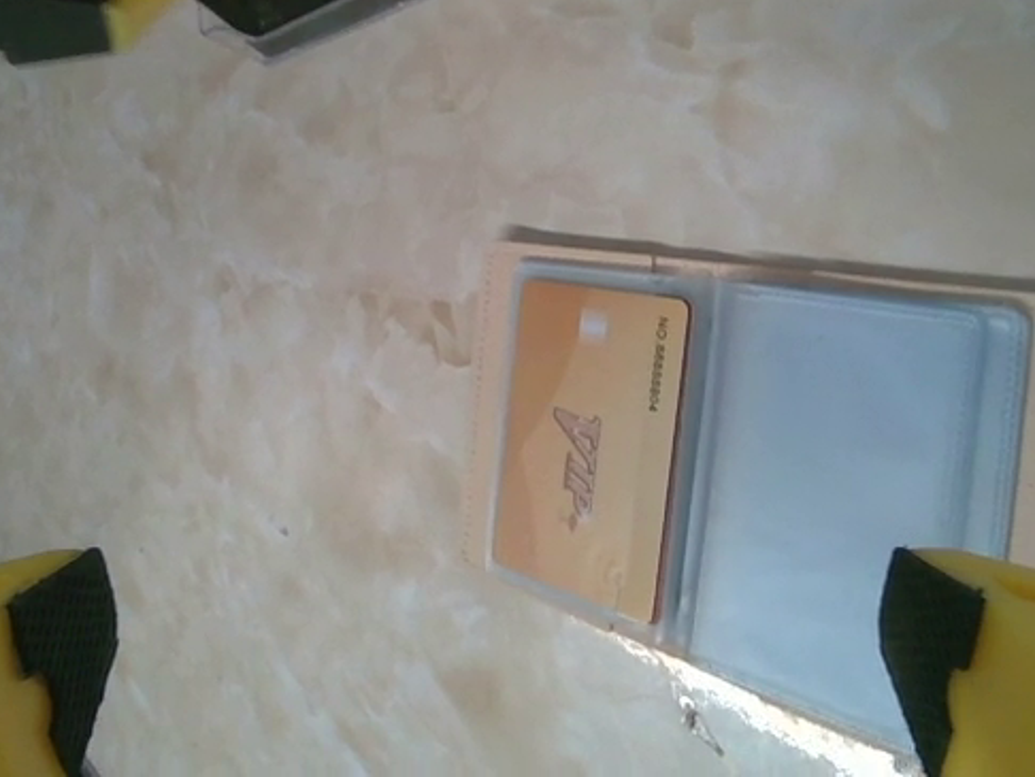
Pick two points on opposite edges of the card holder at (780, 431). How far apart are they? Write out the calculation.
Physical size ≈ 11.4 cm
Edge pixels: (750, 717), (798, 264)
Size in pixels = √((798 - 750)² + (717 - 264)²) = 456 px
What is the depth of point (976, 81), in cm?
18.3
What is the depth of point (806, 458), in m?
0.197
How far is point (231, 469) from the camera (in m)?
0.356
